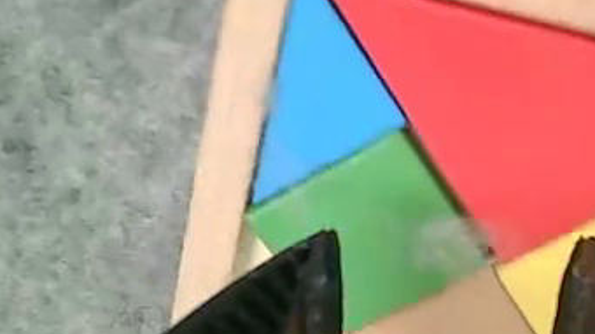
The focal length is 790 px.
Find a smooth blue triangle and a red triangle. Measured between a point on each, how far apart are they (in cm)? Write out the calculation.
Smooth blue triangle: pixel (333, 107), depth ≈ 14.9 cm
Red triangle: pixel (548, 125), depth ≈ 15.2 cm
Offset across the image ≈ 4.1 cm
Depth offset = 15.2 − 14.9 = 0.3 cm
Distance = √(offset across the image² + depth offset²) = √(4.1² + 0.3²) = 4.1 cm
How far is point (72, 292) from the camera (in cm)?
17.5
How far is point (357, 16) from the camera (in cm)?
14.2
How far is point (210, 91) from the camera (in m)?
0.148
